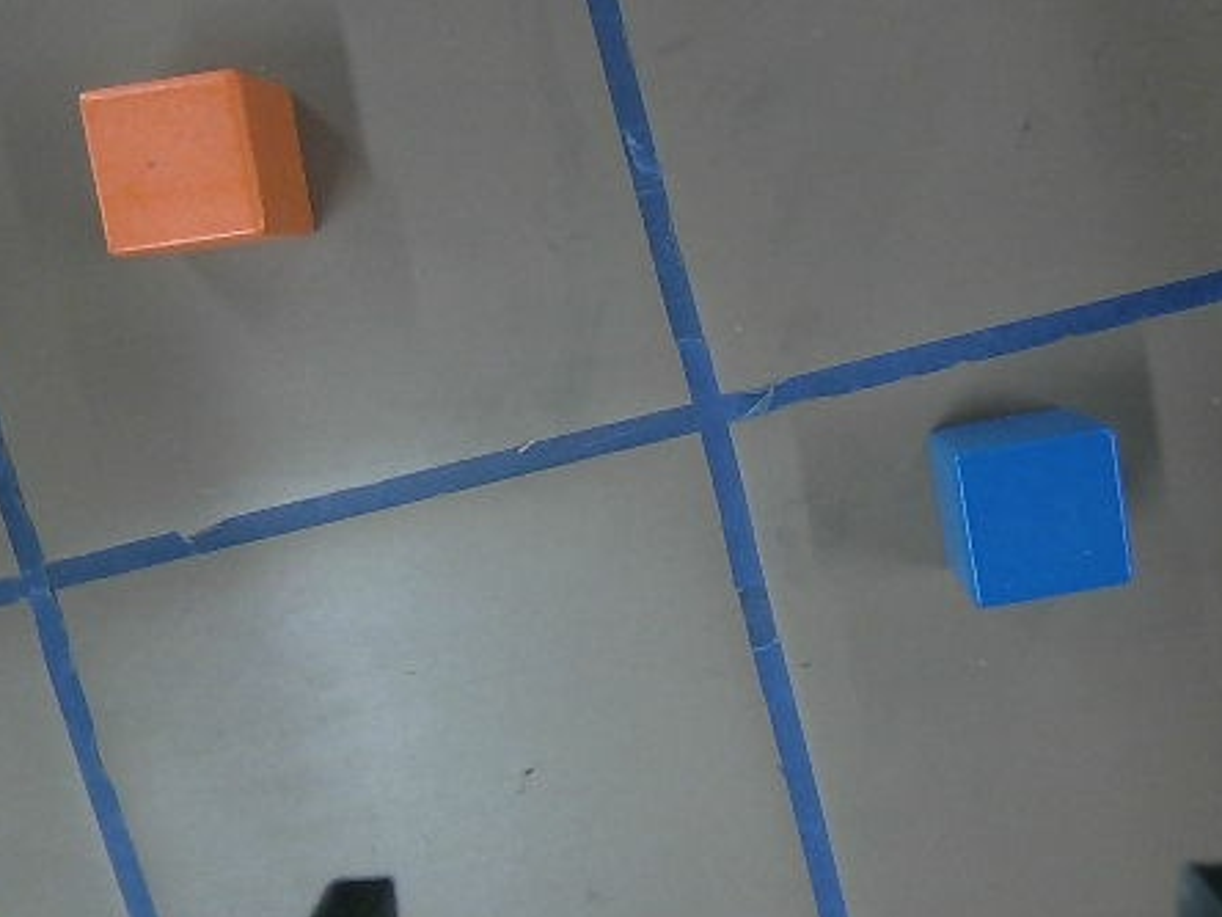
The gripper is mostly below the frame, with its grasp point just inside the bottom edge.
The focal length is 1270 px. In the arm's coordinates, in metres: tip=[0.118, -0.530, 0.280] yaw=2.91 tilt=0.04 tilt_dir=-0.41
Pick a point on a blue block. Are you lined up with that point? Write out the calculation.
Blue block: at (1030, 499)
Where the gripper would land: (759, 536)
Error right in the picture ≈ 0.082 m
Error up in the picture ≈ 0.019 m
Picture right, in the arm's axes = (cos(yaw), sin(yaw)) = (cos(2.91), sin(2.91)) = (-0.973, 0.230)
Picture up, in the arm's axes = (-sin(yaw), cos(yaw)) = (-0.230, -0.973)
Move = error right · picture right + error up · picture up = 0.082 · (-0.973, 0.230) + 0.019 · (-0.230, -0.973) = (-0.084, 0.000) m
Goal = tip + move = (0.118, -0.530) + (-0.084, 0.000) = (0.034, -0.530) m
Distance to move = √((-0.084)² + 0.000²) = 0.084 m
Lined up (within 0.02 m)? 0.084 ≥ 0.02, so no
